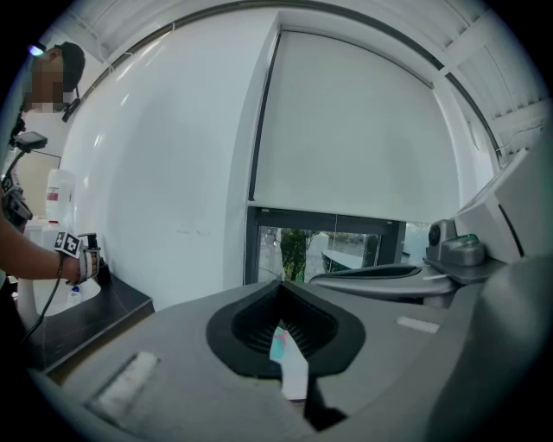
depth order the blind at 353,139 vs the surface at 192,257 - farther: The blind at 353,139
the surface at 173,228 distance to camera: 30.7 cm
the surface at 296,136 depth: 47.7 cm
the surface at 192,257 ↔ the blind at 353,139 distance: 74.9 cm
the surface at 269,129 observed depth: 47.8 cm
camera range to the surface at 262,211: 58.0 cm
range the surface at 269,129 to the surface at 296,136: 12.0 cm
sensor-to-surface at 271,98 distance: 47.1 cm
